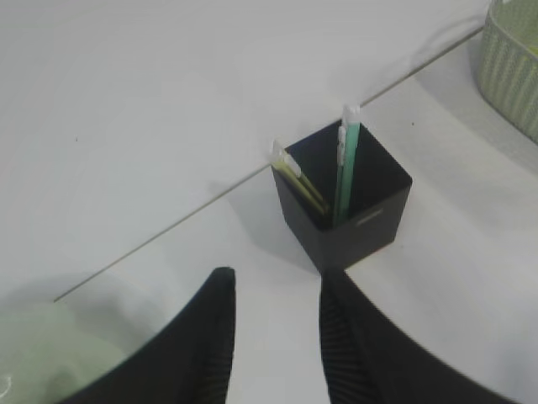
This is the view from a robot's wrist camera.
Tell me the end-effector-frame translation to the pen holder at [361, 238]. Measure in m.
The fingertips will meet the pen holder at [361, 238] after a gripper-frame move of 0.064 metres right, 0.071 metres down and 0.170 metres forward.
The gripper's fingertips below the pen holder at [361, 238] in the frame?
Yes.
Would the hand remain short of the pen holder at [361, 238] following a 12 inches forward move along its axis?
No.
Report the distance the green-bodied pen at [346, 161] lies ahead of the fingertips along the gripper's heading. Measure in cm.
The green-bodied pen at [346, 161] lies ahead of the gripper tips, along the gripper axis, by 19.4 centimetres.
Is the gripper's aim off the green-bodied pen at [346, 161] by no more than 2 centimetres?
No.
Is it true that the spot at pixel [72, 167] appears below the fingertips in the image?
No.
